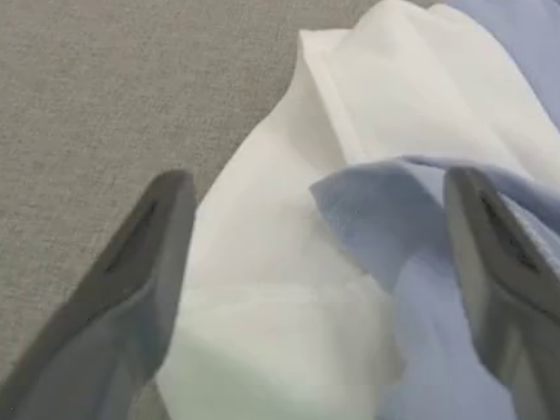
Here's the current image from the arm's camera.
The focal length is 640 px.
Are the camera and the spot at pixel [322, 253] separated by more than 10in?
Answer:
No.
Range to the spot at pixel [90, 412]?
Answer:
I'd say 7.1cm.
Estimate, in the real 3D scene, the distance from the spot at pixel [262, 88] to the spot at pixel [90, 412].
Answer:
Roughly 19.9cm.
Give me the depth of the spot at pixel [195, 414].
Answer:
About 16.3cm.
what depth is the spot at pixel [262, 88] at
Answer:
About 25.6cm.
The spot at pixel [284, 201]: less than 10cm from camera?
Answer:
No.
